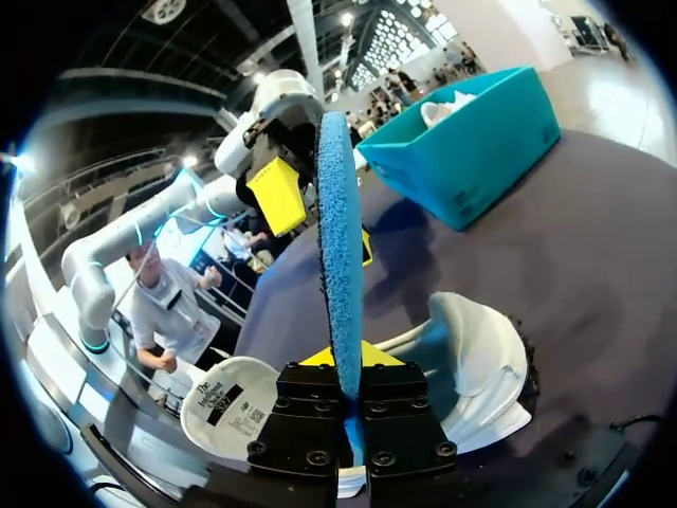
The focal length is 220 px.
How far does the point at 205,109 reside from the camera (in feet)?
13.23

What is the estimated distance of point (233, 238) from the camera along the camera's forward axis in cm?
296.5

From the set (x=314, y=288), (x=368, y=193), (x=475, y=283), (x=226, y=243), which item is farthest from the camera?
(x=226, y=243)

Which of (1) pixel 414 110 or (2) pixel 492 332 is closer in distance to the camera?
(2) pixel 492 332

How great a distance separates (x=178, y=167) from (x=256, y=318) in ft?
23.40

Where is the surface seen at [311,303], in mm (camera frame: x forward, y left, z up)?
(440, 85, -87)

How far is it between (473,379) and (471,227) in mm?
238

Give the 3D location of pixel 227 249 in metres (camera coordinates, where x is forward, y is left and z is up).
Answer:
(3.126, 1.984, 0.173)

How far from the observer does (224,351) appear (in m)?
1.17

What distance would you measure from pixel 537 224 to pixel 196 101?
6.90 m

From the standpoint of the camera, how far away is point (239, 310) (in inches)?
103.98

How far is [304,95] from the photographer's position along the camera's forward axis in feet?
0.69

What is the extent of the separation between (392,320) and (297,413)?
213 mm

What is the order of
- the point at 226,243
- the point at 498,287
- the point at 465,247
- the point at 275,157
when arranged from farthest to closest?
the point at 226,243 > the point at 465,247 > the point at 498,287 > the point at 275,157

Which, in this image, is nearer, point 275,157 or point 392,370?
point 392,370

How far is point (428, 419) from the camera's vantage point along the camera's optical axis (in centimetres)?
5.6

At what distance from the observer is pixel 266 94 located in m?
0.22

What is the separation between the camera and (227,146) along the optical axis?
279 mm

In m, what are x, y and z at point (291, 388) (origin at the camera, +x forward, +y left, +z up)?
(0.072, 0.024, -0.049)

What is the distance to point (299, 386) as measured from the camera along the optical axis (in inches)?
2.85

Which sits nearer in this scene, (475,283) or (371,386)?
(371,386)

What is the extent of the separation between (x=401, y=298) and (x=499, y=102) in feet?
0.99

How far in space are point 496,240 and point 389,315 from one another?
16.2 cm
